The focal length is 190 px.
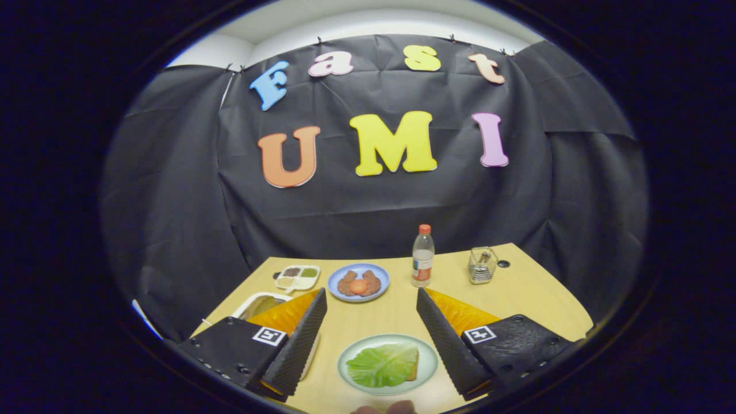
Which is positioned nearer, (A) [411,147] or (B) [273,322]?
(B) [273,322]

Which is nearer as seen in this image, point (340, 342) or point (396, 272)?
point (340, 342)

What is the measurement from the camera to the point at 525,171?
69.4 cm

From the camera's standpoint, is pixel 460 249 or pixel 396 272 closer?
pixel 396 272

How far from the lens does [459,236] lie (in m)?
0.83

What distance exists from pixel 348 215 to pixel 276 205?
14.29 inches

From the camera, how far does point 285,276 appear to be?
2.001 ft

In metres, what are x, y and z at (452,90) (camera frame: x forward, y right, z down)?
(0.636, 0.380, -0.662)

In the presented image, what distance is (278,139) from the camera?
29.53 inches

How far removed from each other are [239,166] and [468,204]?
115.2 centimetres

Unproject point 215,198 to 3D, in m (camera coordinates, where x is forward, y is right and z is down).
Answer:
(0.694, -0.824, -0.074)

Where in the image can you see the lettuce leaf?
[382,364]

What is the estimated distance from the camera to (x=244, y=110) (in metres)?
0.67

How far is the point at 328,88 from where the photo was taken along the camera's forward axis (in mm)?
675

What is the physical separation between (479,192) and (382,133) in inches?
21.45

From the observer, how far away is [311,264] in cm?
74.3

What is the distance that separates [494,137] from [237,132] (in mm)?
1300

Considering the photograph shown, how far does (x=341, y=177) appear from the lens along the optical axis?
79.8 cm
